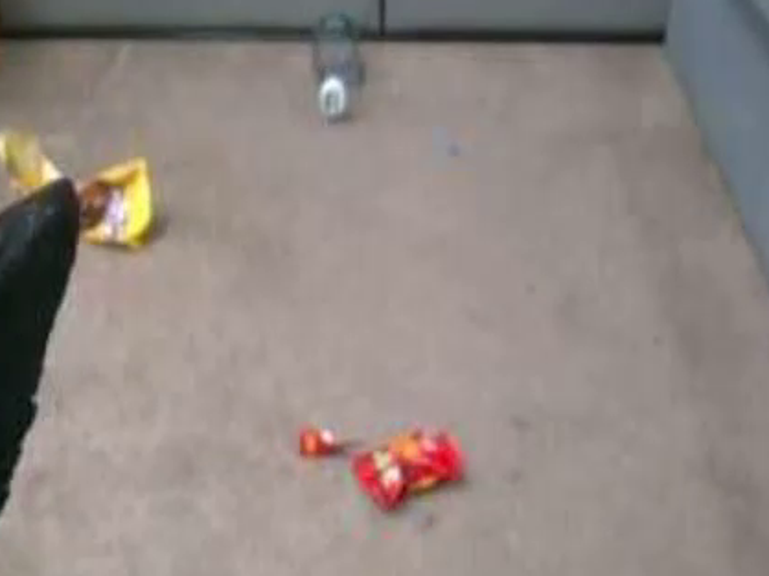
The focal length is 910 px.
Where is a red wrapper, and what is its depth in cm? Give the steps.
Location: (416, 460)
Endpoints: (363, 486), (454, 445)
Apparent size = √((454 − 363)² + (486 − 445)²) = 100 px
True size ≈ 7.4 cm
Distance = focal length × true size ÷ apparent size = 910 × 7.4 ÷ 100 = 67.3 cm
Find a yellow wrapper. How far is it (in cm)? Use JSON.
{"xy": [114, 197], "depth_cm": 95.6}
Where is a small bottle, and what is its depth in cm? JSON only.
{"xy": [335, 37], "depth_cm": 129.8}
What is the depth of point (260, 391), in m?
0.768
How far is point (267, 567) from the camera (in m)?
0.626
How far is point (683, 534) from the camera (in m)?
0.649
